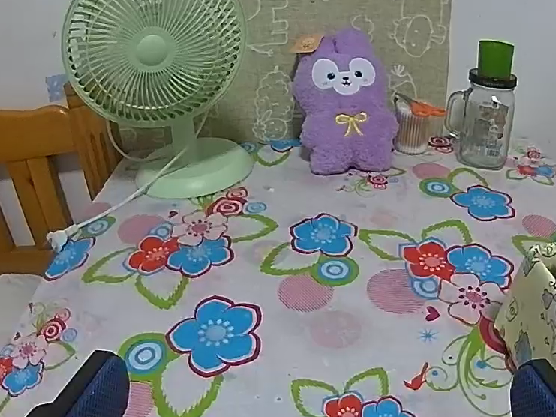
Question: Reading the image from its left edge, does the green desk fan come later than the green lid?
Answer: no

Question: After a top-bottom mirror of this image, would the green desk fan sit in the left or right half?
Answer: left

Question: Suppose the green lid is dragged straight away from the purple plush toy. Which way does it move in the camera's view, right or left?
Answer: right

